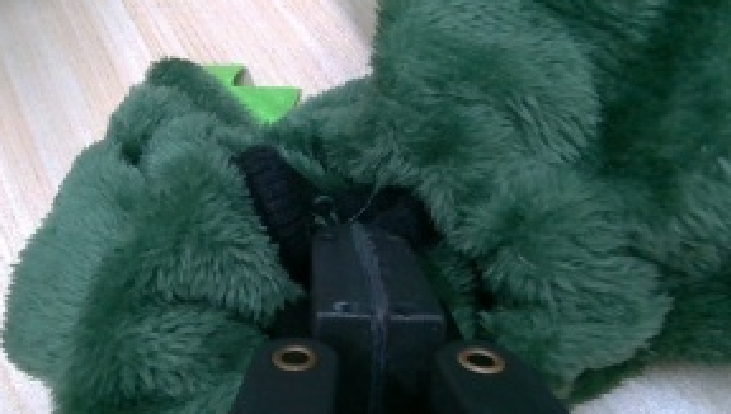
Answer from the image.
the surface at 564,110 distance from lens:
4 inches.
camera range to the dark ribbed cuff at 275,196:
3 inches.
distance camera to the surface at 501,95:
4 inches.
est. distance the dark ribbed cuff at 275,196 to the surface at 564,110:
2 inches.
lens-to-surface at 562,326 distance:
3 inches.
